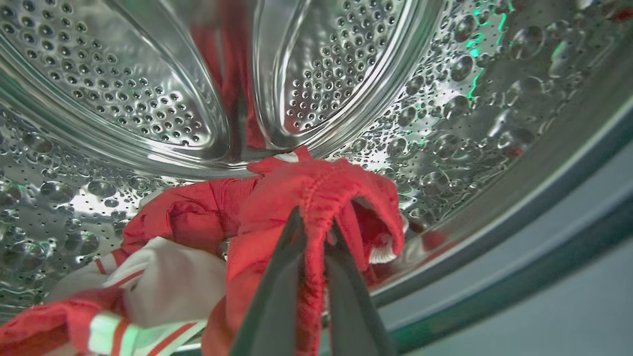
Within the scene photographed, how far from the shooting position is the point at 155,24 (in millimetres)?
225

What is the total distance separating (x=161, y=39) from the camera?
9.28 inches

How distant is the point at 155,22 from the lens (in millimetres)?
224
